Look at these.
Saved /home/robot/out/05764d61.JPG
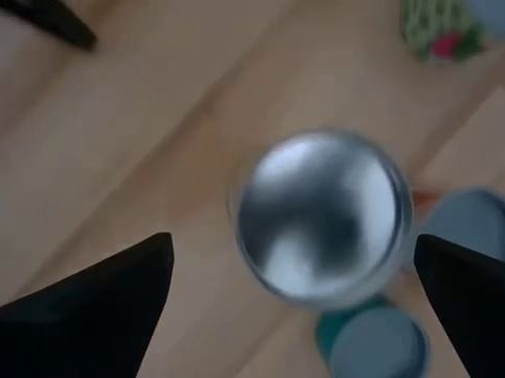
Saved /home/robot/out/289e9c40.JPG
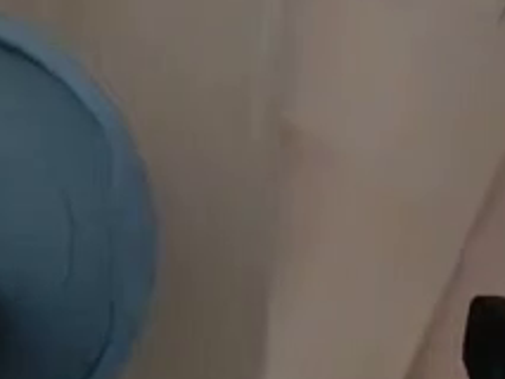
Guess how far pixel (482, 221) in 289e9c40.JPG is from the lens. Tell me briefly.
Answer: Looks like 0.288 meters.
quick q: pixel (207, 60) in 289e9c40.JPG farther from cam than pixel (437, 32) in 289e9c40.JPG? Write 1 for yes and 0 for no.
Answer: 0
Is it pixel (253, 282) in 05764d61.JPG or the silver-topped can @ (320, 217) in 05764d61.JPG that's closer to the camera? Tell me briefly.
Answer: The silver-topped can @ (320, 217) in 05764d61.JPG, it seems.
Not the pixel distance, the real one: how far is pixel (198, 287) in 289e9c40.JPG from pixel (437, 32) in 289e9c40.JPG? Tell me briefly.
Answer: Estimated: 0.189 meters.
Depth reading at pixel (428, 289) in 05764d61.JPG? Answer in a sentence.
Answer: I'd estimate 0.097 meters.
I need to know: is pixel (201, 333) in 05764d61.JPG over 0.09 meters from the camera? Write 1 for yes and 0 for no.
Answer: 1
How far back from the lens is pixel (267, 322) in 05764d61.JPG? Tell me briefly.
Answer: Depth: 0.231 meters.
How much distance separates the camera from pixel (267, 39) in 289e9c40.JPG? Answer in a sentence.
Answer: It's about 0.128 meters away.
